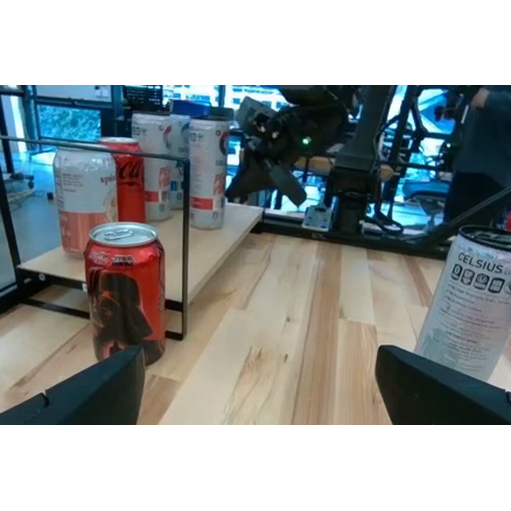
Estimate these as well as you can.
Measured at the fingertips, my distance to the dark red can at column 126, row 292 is 20 cm.
